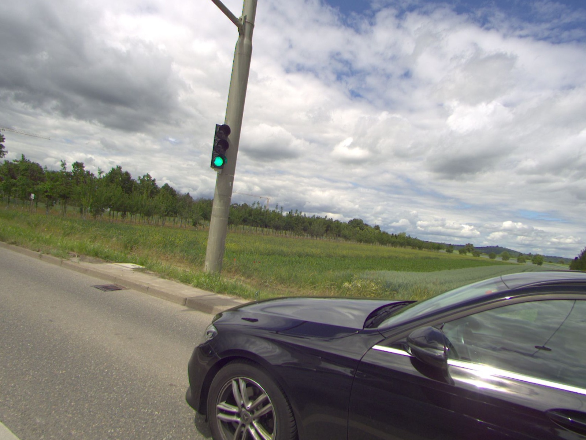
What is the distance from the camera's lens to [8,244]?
31.6ft

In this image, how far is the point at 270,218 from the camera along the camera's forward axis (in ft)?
232

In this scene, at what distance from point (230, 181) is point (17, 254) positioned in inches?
241

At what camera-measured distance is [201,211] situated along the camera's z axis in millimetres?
55897

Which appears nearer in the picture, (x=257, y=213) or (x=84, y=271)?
(x=84, y=271)

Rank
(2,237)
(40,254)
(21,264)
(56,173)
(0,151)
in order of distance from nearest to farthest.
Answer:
(21,264) < (40,254) < (2,237) < (56,173) < (0,151)

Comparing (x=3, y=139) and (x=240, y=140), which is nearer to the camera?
(x=240, y=140)

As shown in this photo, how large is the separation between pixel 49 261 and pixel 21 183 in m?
36.0

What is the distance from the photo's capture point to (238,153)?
777cm

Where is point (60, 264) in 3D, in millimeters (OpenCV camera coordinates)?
(-5208, 958, 8157)

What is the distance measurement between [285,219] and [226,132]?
65.5m

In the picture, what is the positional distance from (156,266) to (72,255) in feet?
7.32

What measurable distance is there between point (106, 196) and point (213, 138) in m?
40.3

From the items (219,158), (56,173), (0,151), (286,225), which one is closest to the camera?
(219,158)

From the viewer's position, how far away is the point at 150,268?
8.41 metres

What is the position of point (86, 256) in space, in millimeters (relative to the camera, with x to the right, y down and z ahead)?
(-5139, 865, 9063)

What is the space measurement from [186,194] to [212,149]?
5558cm

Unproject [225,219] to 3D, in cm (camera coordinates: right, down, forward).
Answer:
(-140, -2, 753)

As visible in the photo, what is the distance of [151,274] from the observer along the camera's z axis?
25.9 ft

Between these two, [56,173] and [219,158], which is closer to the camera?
[219,158]

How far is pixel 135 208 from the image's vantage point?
4411 centimetres

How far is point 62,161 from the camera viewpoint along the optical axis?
4035 cm

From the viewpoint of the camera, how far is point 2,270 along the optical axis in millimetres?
7046
